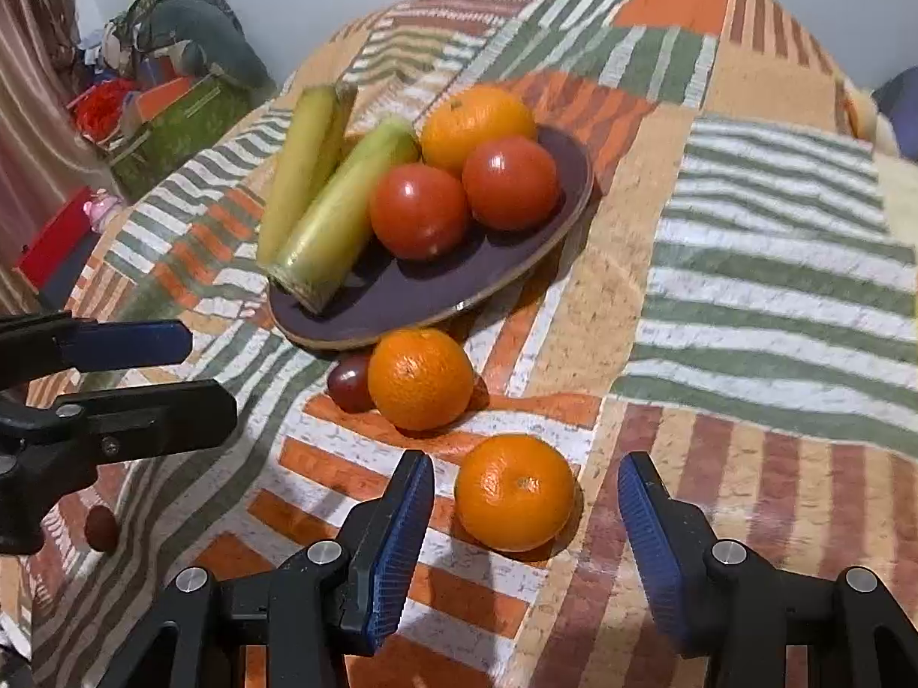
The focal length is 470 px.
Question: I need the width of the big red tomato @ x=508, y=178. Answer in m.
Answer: It's about 0.042m across.

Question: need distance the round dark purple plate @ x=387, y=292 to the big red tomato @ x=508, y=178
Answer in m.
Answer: My estimate is 0.081m.

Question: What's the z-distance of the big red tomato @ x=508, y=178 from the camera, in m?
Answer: The big red tomato @ x=508, y=178 sits about 0.193m away.

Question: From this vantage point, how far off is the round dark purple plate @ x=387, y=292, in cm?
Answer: Roughly 22.1cm from the viewpoint.

